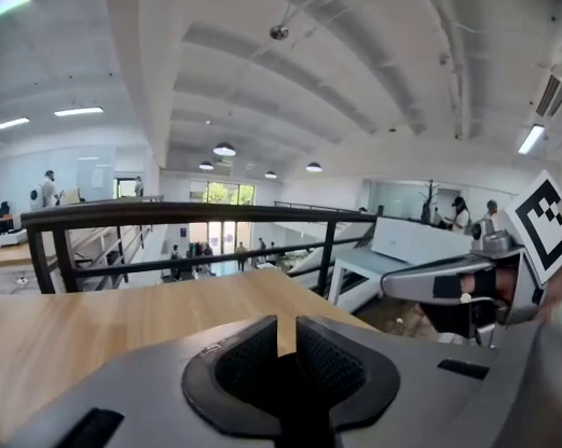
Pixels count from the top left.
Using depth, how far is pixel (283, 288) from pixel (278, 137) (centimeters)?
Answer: ~579.7 centimeters
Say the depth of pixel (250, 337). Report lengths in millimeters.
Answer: ~70 millimeters
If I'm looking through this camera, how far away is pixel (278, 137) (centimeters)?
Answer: ~534.6 centimeters
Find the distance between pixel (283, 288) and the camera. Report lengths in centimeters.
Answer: ~53.7 centimeters
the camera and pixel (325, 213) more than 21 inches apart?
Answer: yes
